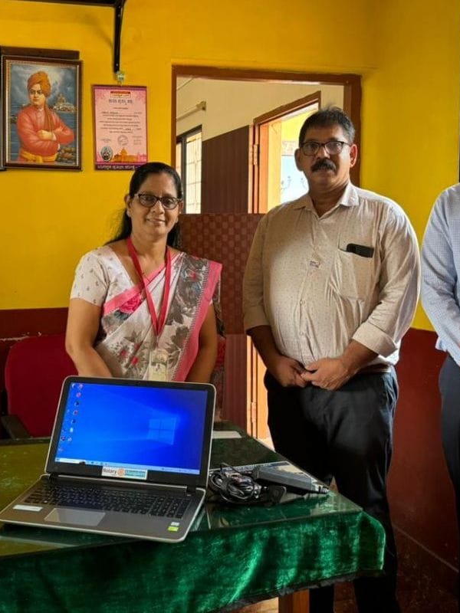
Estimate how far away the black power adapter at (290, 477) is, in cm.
136.1
